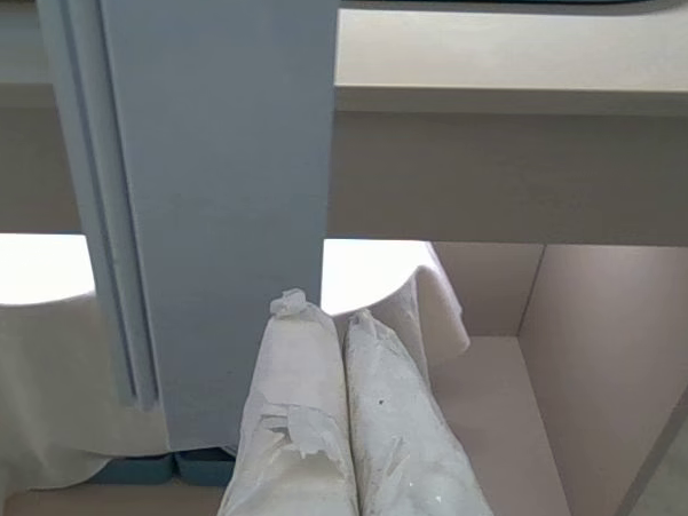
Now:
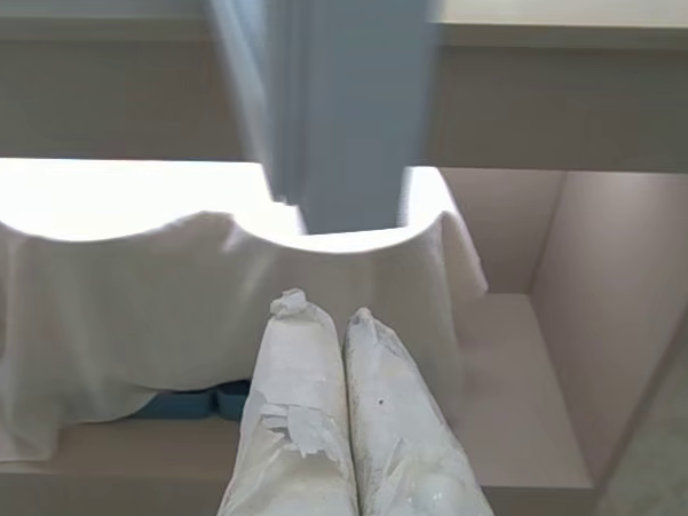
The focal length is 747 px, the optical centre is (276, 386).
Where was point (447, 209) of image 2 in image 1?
[423, 264]
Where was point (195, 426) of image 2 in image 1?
[155, 491]
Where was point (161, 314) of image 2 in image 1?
[111, 379]
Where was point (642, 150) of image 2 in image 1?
[640, 223]
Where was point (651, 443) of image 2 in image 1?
[650, 482]
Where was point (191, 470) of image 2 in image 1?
out of view
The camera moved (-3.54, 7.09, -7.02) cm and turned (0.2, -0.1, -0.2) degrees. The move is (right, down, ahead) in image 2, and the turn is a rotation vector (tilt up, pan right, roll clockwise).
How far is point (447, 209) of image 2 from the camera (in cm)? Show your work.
Match in image 1: (423, 264)
Lens distortion: small
With the camera's turn undone = (423, 264) rotated by (-0.2, 0.1, 0.2) degrees = (425, 267)
Shift in y = 267 - 209 = 58 px
Pixels from centre = 267 - 386 = -119 px
Depth = (focal length * move down - pixels from centre * move ahead) / shift = (747 * 7.09 - (-119) * (-7.02)) / 58 = (5296.23 - 835.38) / 58 = 4460.85 / 58 = 76.9 cm
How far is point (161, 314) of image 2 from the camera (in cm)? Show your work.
Match in image 1: (111, 379)
Lens distortion: small
With the camera's turn undone = (111, 379) rotated by (-0.2, 0.1, 0.2) degrees = (112, 381)
Shift in y = 381 - 314 = 67 px
Pixels from centre = 381 - 386 = -5 px
Depth = (focal length * move down - pixels from centre * move ahead) / shift = (747 * 7.09 - (-5) * (-7.02)) / 67 = (5296.23 - 35.1) / 67 = 5261.13 / 67 = 78.5 cm
